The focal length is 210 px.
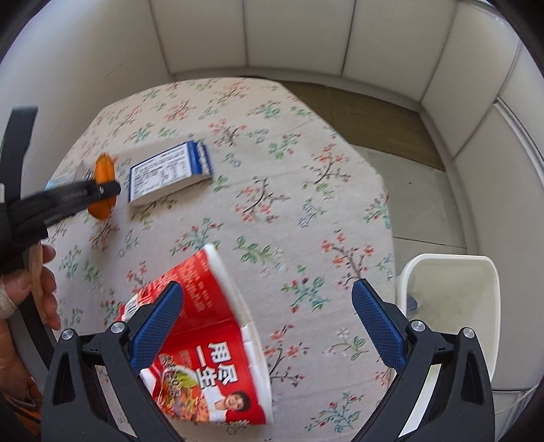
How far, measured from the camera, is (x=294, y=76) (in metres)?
0.750

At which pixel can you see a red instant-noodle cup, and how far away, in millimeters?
(207, 340), 133 millimeters

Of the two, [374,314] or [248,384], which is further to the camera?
[248,384]

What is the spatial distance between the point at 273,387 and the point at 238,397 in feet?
0.148

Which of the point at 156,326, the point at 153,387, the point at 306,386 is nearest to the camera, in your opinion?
the point at 156,326

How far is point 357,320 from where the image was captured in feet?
0.532

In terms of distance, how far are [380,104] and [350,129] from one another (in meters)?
0.309

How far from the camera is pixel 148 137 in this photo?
25.7 cm

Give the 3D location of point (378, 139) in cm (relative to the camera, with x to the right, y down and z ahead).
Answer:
(39.3, -30.6, 62.9)

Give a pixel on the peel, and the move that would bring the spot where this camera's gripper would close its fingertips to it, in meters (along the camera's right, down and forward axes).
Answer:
(104, 177), offset (-0.188, -0.091, 0.052)

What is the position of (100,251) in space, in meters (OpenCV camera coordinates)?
(-0.201, 0.032, 0.192)

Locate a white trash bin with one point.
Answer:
(449,320)

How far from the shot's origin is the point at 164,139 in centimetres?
25.3

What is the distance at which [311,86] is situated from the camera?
0.766 metres

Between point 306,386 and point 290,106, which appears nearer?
point 306,386

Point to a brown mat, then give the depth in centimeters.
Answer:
(367, 112), 69.4 centimeters

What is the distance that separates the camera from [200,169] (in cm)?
21.5

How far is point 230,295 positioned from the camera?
0.136 meters

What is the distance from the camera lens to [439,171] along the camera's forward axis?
579 mm

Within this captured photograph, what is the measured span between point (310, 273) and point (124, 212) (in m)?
0.224

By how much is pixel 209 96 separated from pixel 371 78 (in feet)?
2.493
